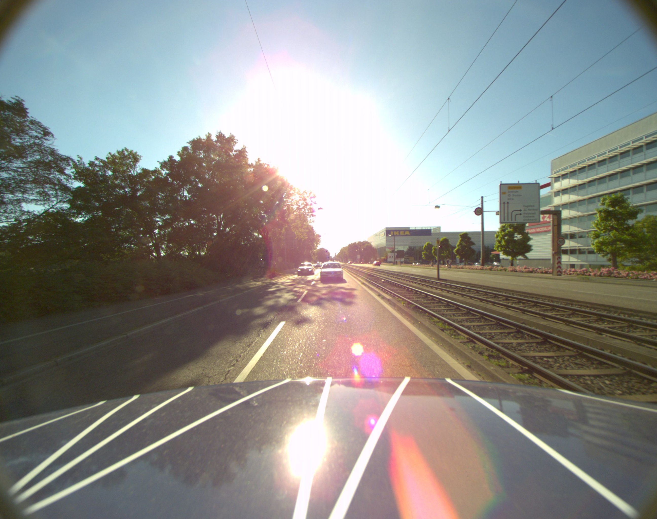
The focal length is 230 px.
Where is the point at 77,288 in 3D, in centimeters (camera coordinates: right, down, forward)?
(-845, 87, 774)

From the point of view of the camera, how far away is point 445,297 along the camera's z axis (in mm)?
10184

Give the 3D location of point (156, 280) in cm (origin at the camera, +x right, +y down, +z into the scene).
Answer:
(-822, 85, 1091)

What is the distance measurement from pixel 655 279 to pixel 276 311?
25.0m

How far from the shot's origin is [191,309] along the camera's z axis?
27.1ft

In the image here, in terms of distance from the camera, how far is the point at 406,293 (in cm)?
1269

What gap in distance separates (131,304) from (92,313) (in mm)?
1796

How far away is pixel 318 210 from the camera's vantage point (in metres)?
30.3

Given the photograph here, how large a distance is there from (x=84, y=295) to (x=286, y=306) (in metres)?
6.75

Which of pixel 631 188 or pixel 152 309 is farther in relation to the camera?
pixel 631 188

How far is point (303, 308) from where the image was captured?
808 centimetres

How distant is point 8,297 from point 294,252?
5806cm

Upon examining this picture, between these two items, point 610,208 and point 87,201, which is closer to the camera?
point 87,201

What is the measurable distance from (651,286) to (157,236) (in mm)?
34156

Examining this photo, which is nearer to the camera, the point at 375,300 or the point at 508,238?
the point at 375,300

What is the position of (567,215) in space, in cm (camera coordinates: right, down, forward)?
(5179, -1006, 5029)

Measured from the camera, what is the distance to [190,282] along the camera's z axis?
13.5 meters

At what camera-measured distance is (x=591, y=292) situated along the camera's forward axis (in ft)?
38.2

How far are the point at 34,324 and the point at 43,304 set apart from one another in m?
0.69

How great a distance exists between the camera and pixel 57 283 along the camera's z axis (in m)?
7.29

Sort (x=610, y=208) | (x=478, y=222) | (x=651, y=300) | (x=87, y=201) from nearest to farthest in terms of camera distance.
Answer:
(x=87, y=201) → (x=651, y=300) → (x=610, y=208) → (x=478, y=222)

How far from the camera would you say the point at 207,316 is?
7381 millimetres

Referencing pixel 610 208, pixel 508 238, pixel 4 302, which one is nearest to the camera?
pixel 4 302
